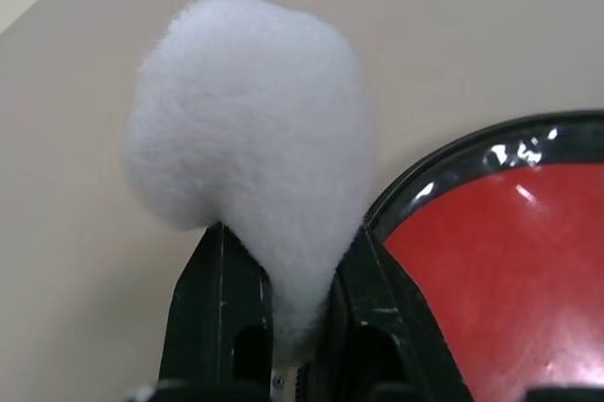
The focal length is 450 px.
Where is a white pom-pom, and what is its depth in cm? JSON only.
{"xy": [253, 133], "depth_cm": 6.6}
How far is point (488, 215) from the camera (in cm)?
15.1
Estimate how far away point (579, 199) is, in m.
0.146
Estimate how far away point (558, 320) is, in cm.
13.0
